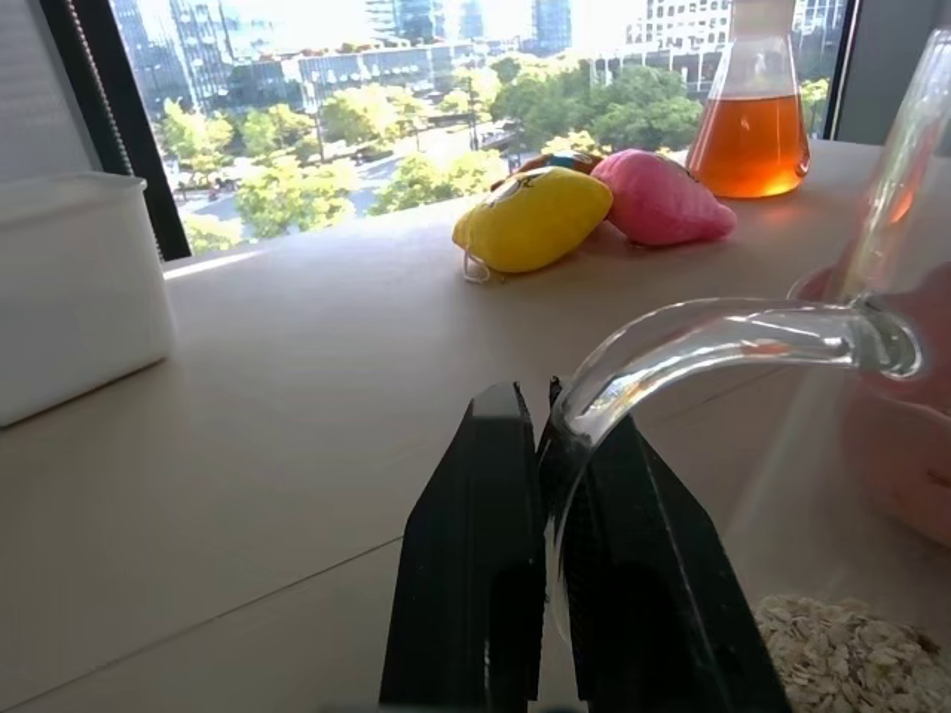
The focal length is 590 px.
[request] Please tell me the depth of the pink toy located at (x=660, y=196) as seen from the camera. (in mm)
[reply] About 405 millimeters
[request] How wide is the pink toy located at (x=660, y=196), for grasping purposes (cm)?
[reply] About 5.8 centimeters
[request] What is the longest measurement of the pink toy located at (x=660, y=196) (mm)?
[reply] About 91 millimeters
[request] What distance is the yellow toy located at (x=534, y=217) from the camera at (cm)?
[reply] About 39.5 centimeters
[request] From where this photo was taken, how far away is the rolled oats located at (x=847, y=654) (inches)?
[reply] About 5.9 inches
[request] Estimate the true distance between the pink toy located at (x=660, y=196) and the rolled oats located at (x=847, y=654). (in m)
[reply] About 0.317 meters
